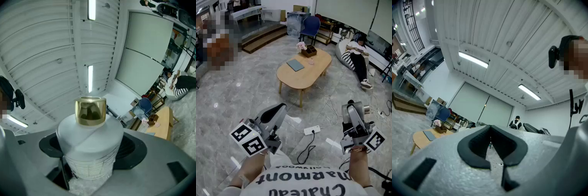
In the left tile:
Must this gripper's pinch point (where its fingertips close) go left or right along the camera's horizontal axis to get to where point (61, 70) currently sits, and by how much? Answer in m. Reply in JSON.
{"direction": "left", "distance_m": 1.022}

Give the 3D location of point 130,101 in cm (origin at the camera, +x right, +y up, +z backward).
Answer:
(181.2, -20.3, -309.8)

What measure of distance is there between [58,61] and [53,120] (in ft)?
8.512

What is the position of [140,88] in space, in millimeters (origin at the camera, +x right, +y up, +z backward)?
(2051, 468, -2516)

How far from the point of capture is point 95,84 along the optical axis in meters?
2.993

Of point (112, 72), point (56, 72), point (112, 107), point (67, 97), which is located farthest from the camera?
point (112, 107)

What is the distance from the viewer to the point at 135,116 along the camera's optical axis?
10.152ft

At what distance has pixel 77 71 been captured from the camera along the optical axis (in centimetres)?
177.1

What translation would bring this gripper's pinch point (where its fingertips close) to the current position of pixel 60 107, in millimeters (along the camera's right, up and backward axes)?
(-1651, -381, -2174)

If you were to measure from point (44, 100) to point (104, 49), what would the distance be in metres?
2.937

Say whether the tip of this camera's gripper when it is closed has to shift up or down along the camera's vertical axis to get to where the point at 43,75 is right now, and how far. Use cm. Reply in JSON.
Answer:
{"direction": "up", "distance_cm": 67.1}

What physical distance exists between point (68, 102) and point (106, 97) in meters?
3.001

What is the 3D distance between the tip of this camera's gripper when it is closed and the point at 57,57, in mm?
1760

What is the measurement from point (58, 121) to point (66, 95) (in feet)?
5.977

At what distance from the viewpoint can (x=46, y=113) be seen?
71.74 inches

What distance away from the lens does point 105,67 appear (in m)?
2.596

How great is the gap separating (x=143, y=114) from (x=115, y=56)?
2.869 meters

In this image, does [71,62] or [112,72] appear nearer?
[71,62]

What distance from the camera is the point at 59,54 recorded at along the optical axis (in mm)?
1059

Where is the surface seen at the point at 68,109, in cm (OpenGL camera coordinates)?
(-153.9, -59.8, -272.6)

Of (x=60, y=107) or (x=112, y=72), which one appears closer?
(x=60, y=107)

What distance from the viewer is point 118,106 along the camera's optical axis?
4.028m

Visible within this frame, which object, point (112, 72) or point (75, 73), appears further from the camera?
point (112, 72)

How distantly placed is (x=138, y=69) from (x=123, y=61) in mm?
802

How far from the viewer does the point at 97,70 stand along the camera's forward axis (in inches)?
94.26

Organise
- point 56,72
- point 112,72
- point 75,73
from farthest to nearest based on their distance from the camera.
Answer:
1. point 112,72
2. point 75,73
3. point 56,72

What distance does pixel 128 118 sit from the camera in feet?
11.403
